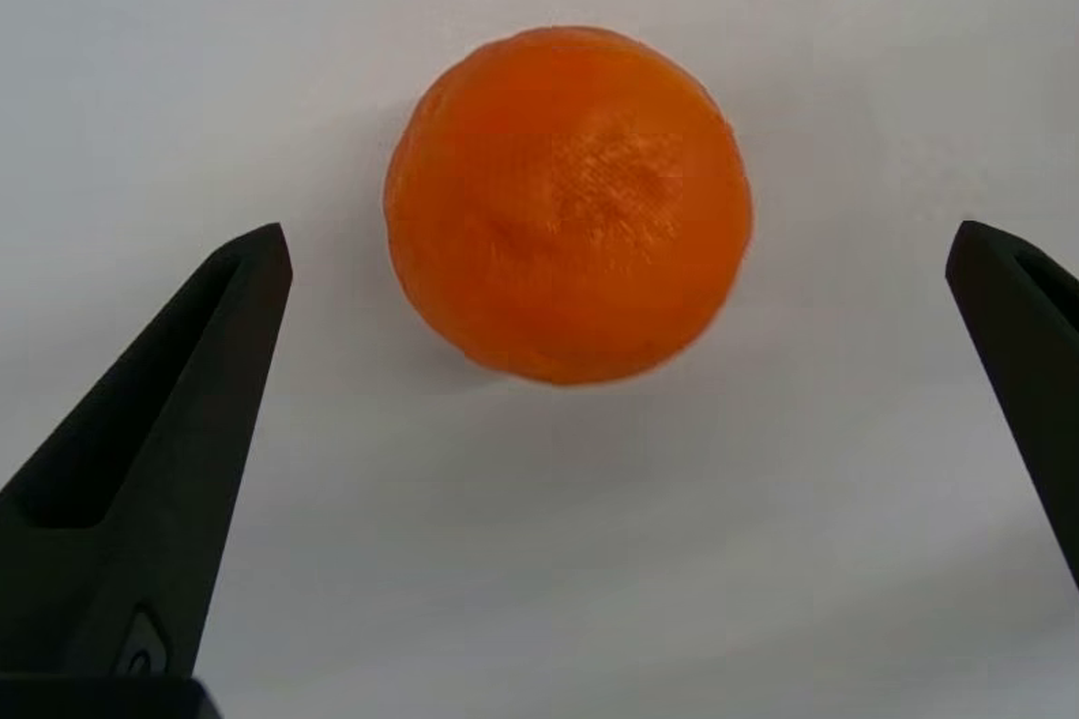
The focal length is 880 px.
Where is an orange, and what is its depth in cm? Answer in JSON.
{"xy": [567, 195], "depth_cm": 14.6}
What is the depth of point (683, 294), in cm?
15.7
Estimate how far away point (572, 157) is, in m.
0.146
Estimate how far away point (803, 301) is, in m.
0.230
